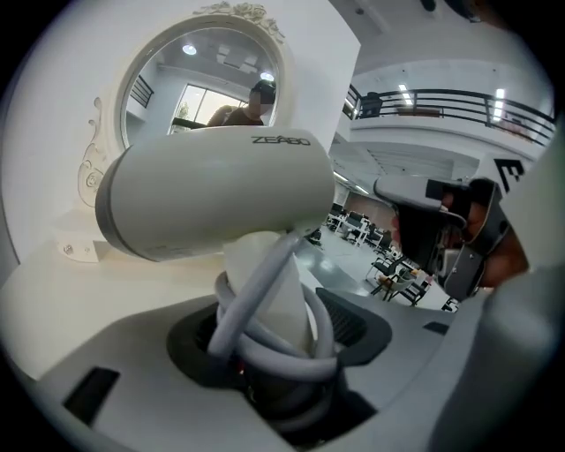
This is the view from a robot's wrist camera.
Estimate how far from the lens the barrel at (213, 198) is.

5.7 cm or so.

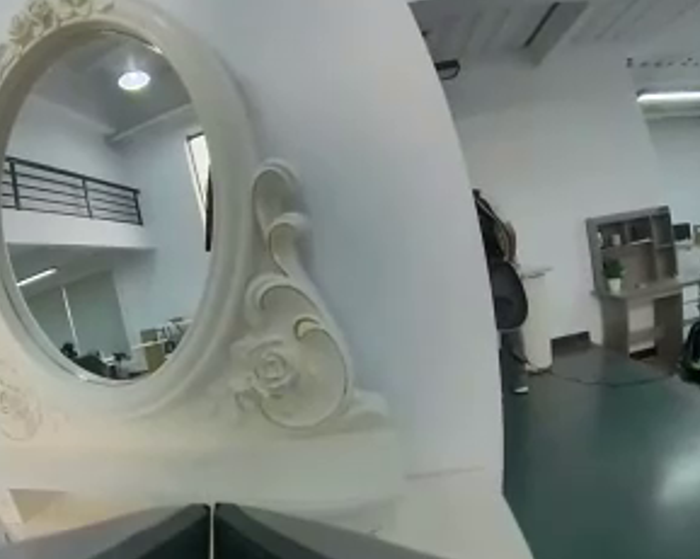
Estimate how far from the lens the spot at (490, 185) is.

300.2 cm or so.

